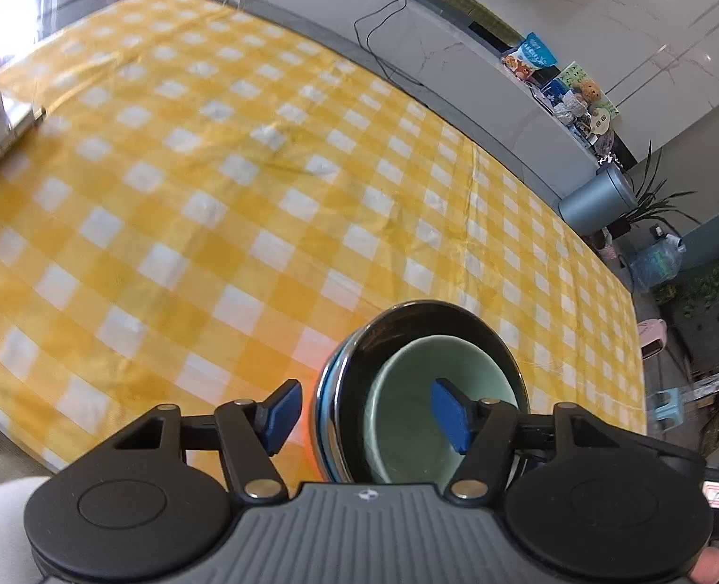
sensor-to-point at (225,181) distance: 273 mm
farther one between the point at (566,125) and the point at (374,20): the point at (566,125)
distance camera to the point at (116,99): 249 mm
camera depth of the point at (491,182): 487 mm
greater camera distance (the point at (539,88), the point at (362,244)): the point at (539,88)
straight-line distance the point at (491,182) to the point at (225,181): 385 mm
